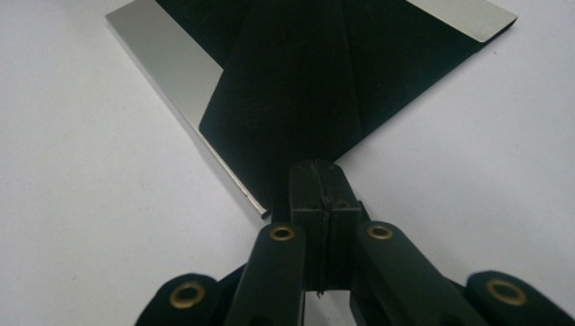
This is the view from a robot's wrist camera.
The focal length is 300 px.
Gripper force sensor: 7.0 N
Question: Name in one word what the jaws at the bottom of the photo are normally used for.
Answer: Gripping

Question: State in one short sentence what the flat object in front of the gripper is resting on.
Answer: The flat object is resting on a plain white surface.

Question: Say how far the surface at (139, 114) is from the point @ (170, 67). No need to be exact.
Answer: around 3 cm

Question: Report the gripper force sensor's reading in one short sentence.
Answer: The gripper force sensor reads 7.0 N.

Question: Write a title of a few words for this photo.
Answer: Gripper Meets Black-and-Silver Object

